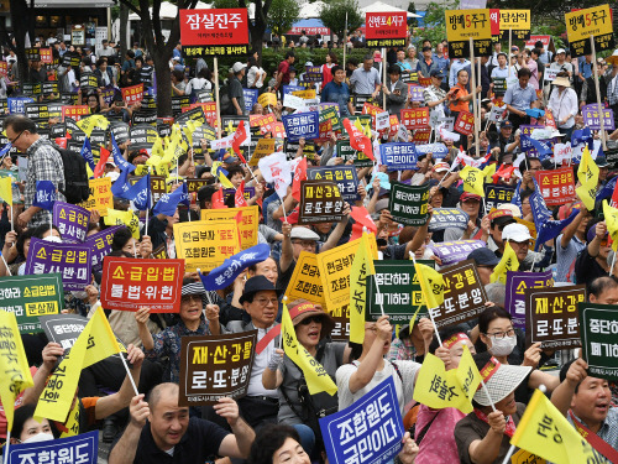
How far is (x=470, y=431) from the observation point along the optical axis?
5.80 metres

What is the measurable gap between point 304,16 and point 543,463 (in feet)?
136

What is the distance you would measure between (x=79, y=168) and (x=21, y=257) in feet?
3.34

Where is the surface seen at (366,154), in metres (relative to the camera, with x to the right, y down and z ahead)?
(0.68, -0.92, 13.74)

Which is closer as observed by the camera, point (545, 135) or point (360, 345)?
point (360, 345)

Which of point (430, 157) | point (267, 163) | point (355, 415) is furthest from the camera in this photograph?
point (430, 157)

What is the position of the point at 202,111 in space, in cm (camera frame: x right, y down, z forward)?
(-164, -184, 1778)

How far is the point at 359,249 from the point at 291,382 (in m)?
0.94

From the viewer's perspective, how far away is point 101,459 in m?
7.08

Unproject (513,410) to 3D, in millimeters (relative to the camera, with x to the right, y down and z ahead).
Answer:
(1059, 921, 5977)

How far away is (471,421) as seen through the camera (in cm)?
585

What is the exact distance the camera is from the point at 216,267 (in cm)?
865

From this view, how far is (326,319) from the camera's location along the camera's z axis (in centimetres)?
722

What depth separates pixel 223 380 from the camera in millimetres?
6267

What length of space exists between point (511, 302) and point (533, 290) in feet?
2.98

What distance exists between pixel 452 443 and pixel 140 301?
2719 millimetres

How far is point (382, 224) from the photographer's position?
10166mm

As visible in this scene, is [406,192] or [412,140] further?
[412,140]

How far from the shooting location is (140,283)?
784 centimetres

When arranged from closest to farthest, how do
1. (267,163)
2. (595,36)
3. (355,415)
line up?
(355,415) < (267,163) < (595,36)

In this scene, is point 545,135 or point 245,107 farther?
point 245,107

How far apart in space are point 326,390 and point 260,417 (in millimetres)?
1092

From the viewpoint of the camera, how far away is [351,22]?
44.0 m
